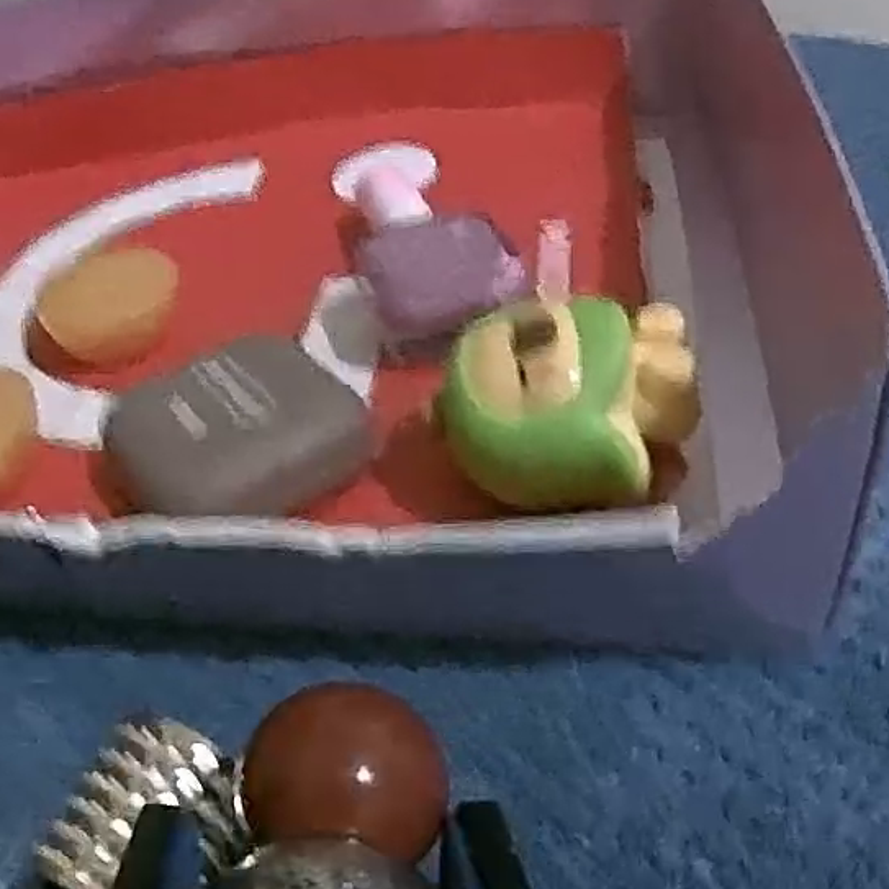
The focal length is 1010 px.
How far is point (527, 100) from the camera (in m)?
0.292
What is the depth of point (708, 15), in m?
0.242
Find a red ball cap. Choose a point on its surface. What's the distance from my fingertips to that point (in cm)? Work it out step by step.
Where the fingertips would meet: pixel (321, 856), depth ≈ 12.9 cm
Red ball cap: pixel (342, 760), depth ≈ 11.4 cm
Forward = object depth − fingertip depth = 11.4 − 12.9 = -1.5 cm
Right of the fingertips ≈ 0.2 cm
Down from the fingertips ≈ -1.6 cm
Total distance = √(forward² + right² + down²) = √((-1.5)² + 0.2² + (-1.6)²) = 2.2 cm
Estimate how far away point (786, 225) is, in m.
0.174
